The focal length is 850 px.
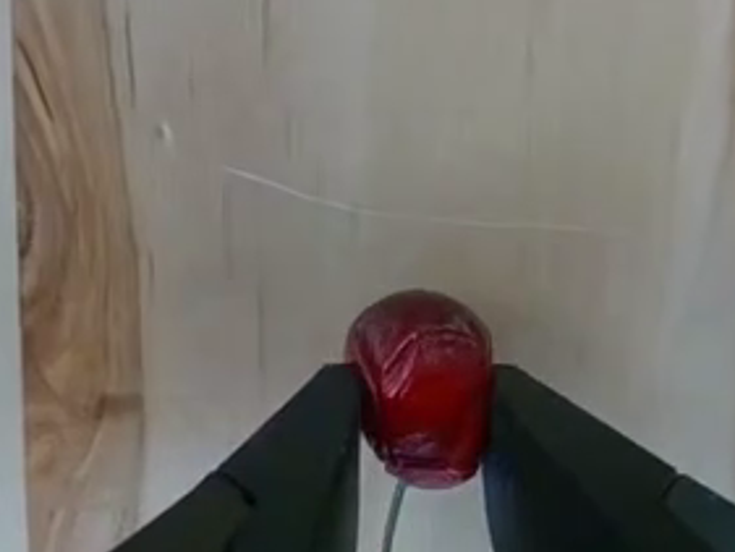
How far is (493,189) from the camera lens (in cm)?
11.6

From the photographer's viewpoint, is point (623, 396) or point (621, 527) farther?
point (623, 396)

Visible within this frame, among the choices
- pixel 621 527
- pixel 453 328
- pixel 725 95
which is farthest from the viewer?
pixel 725 95

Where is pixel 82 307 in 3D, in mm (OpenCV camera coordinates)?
(-37, 4, 110)

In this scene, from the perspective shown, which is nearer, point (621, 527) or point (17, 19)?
point (621, 527)

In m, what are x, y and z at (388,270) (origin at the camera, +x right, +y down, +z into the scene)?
(0.003, -0.001, 0.115)

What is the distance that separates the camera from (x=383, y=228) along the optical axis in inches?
4.50

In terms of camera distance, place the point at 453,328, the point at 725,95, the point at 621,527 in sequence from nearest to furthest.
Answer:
the point at 621,527, the point at 453,328, the point at 725,95

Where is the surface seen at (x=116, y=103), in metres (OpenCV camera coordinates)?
(-0.031, -0.022, 0.105)

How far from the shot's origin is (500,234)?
0.12m

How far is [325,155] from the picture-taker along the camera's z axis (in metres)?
0.11

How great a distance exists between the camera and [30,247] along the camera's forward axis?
0.11 meters

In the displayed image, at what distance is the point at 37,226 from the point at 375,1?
5.2 cm

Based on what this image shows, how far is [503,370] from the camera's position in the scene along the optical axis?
0.10 m

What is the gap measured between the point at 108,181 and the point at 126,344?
0.02 metres

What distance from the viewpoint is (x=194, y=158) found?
0.11 metres

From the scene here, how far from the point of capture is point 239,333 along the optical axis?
0.375 ft

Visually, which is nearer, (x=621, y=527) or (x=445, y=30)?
(x=621, y=527)

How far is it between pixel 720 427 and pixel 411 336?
0.06 m

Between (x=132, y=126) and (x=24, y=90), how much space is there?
14 millimetres

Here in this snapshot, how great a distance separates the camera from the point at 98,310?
0.362ft

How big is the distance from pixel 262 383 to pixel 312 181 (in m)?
0.03

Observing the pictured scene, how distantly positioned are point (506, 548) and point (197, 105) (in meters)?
0.06
